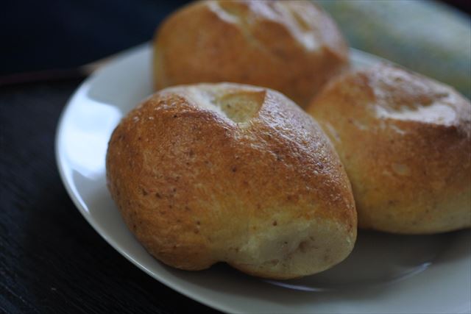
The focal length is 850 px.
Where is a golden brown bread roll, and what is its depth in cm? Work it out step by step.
Position in the image: (230, 181)
Edges: (111, 139), (354, 225)
Size in pixels = sqrt((354 - 111)^2 + (225 - 139)^2) = 258 px
Physical size ≈ 9.0 cm
Depth = focal length * physical size / size in pixels = 850 * 9.0 / 258 = 29.7 cm
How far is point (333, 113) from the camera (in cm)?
35.2
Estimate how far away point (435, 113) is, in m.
0.346
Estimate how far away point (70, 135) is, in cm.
36.2
